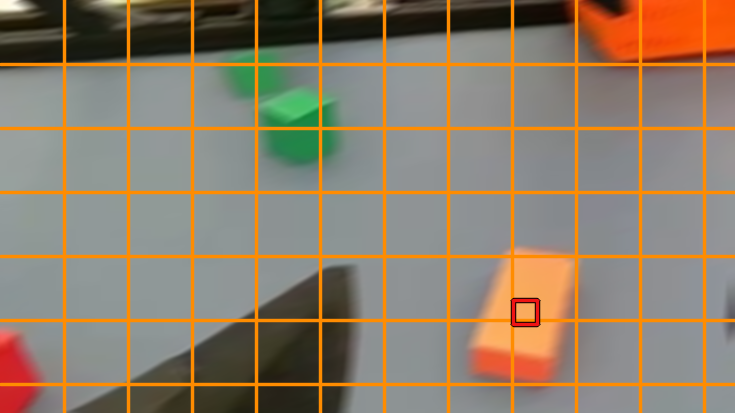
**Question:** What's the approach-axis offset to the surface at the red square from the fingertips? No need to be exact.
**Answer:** 6 in.

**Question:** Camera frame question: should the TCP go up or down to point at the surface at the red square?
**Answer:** Down.

